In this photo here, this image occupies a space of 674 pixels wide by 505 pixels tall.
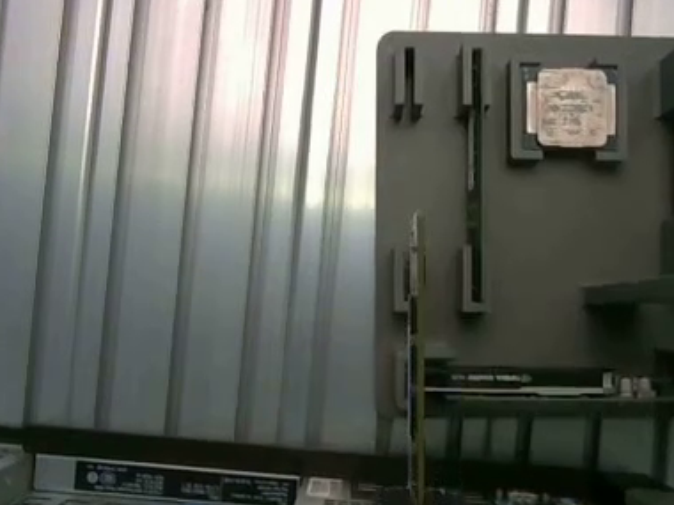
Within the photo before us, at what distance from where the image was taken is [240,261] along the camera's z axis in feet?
1.306

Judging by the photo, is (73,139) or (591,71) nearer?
(591,71)

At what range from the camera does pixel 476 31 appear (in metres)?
0.406

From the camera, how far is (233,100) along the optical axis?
40.9cm

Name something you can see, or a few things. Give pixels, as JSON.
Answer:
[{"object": "ram", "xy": [417, 367]}]

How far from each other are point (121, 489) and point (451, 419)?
18.3cm

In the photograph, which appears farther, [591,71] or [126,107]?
[126,107]

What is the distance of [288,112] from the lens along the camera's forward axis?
16.03 inches

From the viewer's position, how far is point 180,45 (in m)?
0.413

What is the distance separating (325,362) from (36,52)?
242mm

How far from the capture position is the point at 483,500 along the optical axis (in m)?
0.348

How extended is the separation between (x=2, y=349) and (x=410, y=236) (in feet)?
0.777

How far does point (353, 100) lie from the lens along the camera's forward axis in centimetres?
40.7

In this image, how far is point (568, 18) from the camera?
0.408m

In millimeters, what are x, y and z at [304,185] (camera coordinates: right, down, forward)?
(-18, -38, 402)

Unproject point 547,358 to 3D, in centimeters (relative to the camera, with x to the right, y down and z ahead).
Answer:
(11.7, 5.9, 38.1)

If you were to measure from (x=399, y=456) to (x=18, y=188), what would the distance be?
0.858 feet

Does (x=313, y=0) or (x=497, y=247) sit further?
(x=313, y=0)
